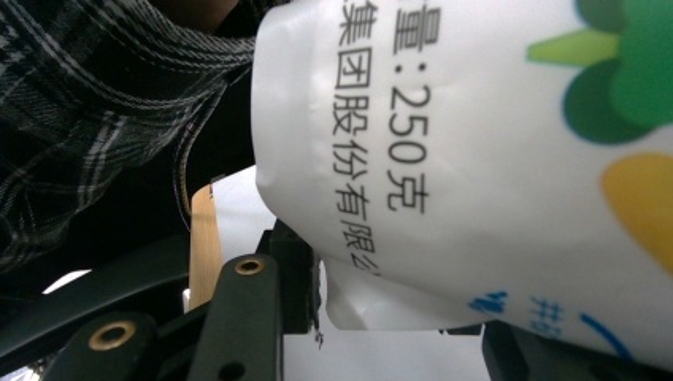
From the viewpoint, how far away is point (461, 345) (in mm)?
174

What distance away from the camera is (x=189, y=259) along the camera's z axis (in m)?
0.364

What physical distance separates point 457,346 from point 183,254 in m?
0.304

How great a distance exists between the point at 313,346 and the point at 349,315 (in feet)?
0.443

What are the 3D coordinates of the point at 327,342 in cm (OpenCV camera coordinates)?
(-0.5, 8.7, 19.7)

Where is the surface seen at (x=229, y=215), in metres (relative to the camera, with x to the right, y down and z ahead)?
(-0.109, 0.026, 0.354)

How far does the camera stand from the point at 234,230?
327mm

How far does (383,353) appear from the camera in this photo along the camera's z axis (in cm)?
18.2

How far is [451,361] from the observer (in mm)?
169

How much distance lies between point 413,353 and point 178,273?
26.4 cm

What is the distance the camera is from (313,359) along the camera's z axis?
191 mm

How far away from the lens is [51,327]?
0.327 metres

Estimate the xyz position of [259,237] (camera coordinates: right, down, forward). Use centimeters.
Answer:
(-6.7, 4.1, 30.1)

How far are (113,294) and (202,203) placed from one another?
0.430 ft

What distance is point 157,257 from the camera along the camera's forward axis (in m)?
0.380

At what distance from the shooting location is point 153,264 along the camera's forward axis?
0.373 m
